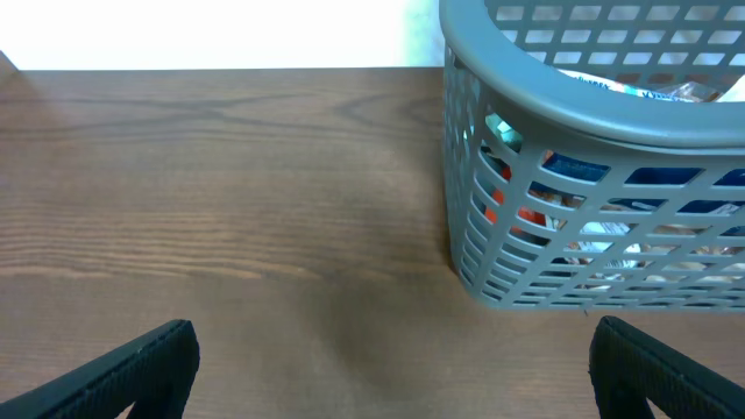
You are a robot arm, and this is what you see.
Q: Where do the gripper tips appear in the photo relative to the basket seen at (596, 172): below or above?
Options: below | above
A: below
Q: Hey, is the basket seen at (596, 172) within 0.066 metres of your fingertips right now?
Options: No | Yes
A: No
